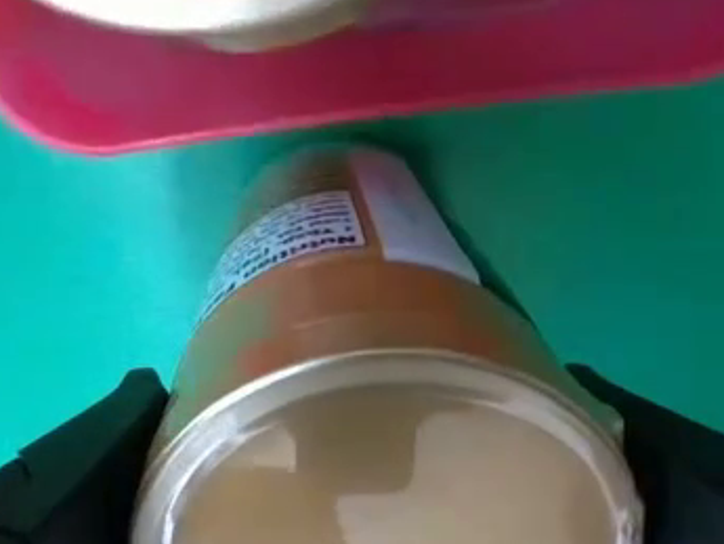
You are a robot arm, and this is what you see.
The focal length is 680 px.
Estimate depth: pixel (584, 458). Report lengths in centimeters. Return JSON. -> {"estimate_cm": 7.7}
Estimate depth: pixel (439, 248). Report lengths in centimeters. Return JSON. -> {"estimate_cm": 10.7}
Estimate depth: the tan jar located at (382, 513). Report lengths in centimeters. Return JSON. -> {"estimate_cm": 7.8}
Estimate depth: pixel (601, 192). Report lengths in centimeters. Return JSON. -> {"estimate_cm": 18.7}
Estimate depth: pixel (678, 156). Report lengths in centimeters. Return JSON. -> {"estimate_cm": 18.5}
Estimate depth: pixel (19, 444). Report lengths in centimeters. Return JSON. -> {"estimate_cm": 20.7}
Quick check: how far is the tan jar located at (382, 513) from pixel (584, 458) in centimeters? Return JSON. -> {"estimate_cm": 2.3}
